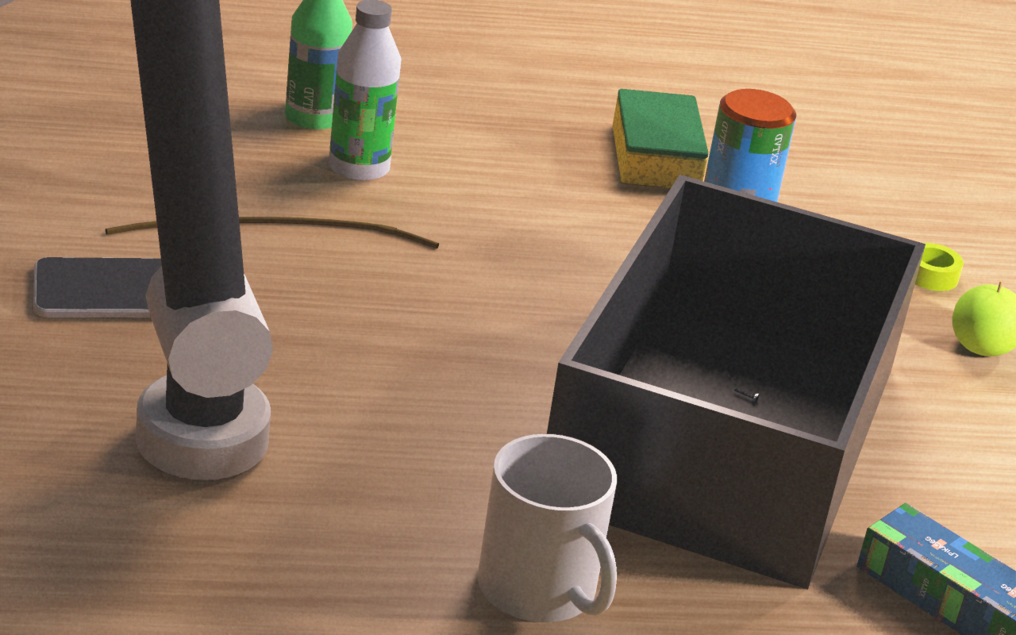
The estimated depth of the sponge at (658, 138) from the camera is 186 cm.
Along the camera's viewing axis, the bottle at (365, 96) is 177 cm out.
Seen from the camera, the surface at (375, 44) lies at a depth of 175 cm.
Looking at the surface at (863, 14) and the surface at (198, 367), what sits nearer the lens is the surface at (198, 367).
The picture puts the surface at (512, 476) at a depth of 137 cm.
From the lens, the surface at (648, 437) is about 140 cm away.
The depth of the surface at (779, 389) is 161 cm.
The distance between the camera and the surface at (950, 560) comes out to 140 cm.
